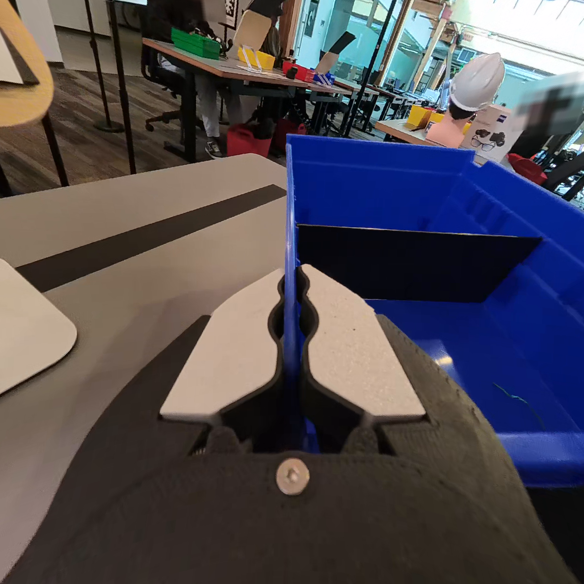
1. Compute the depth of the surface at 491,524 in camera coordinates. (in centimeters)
Close to 4.4 cm.
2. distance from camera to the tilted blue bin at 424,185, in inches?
Estimated at 12.2 in.
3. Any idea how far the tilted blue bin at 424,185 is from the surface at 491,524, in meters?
roughly 0.335 m
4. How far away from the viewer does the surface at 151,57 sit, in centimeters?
I'd estimate 221.5 cm.
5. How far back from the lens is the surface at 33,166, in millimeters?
Looks like 1711 mm.
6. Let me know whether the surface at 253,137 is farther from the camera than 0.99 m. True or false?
True
